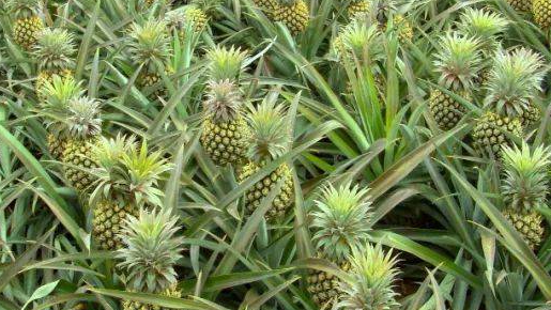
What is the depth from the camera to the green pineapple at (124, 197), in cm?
157.3
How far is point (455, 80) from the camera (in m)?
2.053
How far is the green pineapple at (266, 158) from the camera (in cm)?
180.2
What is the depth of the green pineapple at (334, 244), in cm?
159.9
